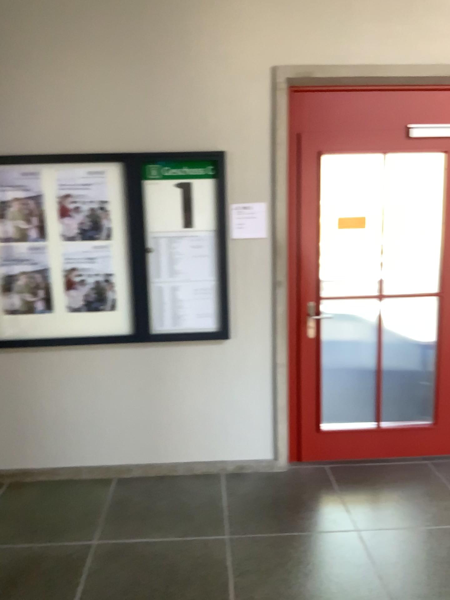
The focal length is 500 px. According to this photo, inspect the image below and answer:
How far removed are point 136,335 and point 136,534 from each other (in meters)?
1.11

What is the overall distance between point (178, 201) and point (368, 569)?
2157 millimetres

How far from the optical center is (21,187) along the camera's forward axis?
296 cm

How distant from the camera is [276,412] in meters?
3.26

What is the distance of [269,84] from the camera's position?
2926 millimetres

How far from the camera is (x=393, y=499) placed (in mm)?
2885

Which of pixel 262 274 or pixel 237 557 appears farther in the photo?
pixel 262 274

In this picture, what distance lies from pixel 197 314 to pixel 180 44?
5.14ft

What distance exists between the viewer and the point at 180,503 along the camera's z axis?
9.47ft

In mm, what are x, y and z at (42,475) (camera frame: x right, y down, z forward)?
(-1148, 1152, 3189)

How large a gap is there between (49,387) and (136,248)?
102 centimetres

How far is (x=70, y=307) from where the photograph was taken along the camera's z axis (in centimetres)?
306

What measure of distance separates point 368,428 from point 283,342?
2.74ft

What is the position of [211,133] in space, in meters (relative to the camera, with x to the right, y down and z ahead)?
(-0.08, -0.93, 2.95)

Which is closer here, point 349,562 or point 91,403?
point 349,562

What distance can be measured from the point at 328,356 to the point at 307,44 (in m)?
1.88

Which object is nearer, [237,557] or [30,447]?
[237,557]

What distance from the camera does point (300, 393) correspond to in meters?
3.30

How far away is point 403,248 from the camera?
314 cm

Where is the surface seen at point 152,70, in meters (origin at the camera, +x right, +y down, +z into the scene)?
(-0.41, -1.27, 2.88)

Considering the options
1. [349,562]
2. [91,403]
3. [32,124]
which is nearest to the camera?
[349,562]

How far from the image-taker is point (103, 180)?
296cm

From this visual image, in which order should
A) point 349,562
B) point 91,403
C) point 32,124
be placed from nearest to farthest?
point 349,562, point 32,124, point 91,403
